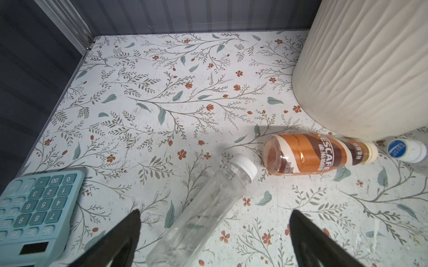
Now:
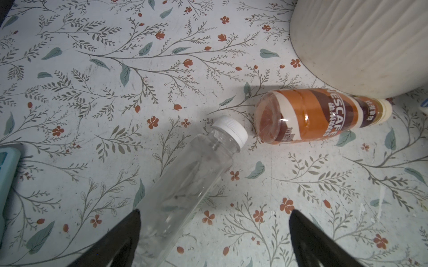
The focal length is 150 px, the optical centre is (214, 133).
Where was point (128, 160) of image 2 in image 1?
[162, 184]
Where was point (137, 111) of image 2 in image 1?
[170, 145]
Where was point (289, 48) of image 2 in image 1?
[291, 96]
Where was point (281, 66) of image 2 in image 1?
[285, 111]
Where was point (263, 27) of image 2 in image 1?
[270, 79]
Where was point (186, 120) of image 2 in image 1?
[207, 153]
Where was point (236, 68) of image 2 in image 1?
[248, 112]
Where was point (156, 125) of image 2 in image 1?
[184, 156]
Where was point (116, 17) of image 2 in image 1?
[156, 71]
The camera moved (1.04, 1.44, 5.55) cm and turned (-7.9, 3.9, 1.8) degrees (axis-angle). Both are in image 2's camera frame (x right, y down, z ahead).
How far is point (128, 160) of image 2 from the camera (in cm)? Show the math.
Match in image 1: (162, 184)
Lens distortion: small
With the camera's turn undone = (162, 184) rotated by (7.9, -3.9, -1.8) degrees = (154, 165)
Parallax in x = 154 - 128 = 26 px
Pixels from centre = 154 - 214 = -60 px
Depth = (focal length * move right - pixels from centre * move ahead) / parallax = (150 * 1.04 - (-60) * 5.55) / 26 = (156 - (-333)) / 26 = 489 / 26 = 18.8 cm
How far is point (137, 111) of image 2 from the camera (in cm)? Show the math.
Match in image 1: (170, 145)
Lens distortion: small
With the camera's turn undone = (170, 145) rotated by (7.9, -3.9, -1.8) degrees = (159, 126)
Parallax in x = 159 - 137 = 22 px
Pixels from centre = 159 - 214 = -55 px
Depth = (focal length * move right - pixels from centre * move ahead) / parallax = (150 * 1.04 - (-55) * 5.55) / 22 = (156 - (-305.25)) / 22 = 461.25 / 22 = 21.0 cm
